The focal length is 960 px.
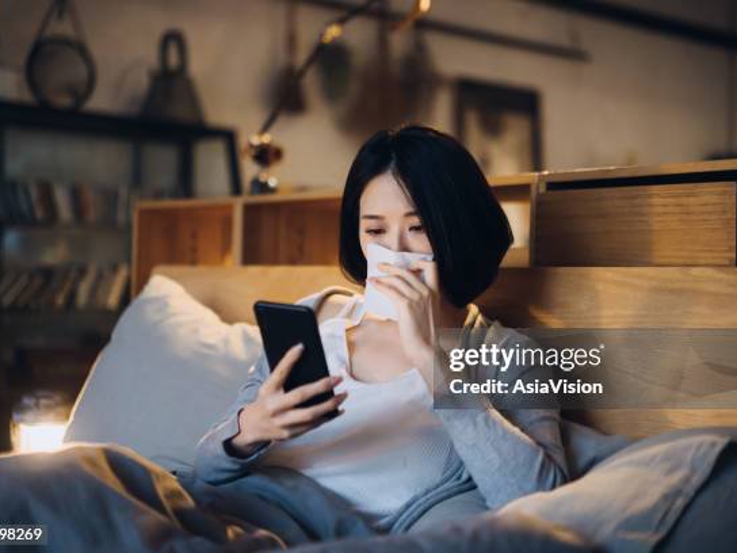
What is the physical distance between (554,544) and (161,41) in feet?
11.6

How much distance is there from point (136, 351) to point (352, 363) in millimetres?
668

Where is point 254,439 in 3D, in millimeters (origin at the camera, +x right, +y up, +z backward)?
(-158, -226, -1333)

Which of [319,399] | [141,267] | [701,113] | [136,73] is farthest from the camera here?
[701,113]

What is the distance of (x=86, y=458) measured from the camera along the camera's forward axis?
1.13 meters

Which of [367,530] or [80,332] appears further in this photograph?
[80,332]

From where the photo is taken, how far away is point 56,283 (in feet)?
11.6

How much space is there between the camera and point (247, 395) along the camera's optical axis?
152 cm

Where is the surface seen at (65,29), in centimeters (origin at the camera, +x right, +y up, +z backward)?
(-122, 99, -386)

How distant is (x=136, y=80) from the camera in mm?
4069

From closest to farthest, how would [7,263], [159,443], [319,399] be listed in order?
1. [319,399]
2. [159,443]
3. [7,263]

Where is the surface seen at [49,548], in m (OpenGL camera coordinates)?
(-0.35, -0.30, -1.05)

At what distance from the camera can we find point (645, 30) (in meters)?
5.84

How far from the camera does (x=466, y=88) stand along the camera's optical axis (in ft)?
16.5

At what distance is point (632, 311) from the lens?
1499mm

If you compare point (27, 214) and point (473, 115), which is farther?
point (473, 115)

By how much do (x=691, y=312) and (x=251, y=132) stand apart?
3.21m

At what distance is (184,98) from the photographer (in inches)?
155

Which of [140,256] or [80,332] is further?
[80,332]

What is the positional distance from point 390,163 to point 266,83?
312 centimetres

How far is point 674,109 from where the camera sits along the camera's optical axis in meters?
6.00

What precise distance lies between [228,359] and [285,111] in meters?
2.80

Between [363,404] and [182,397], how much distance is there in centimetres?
54
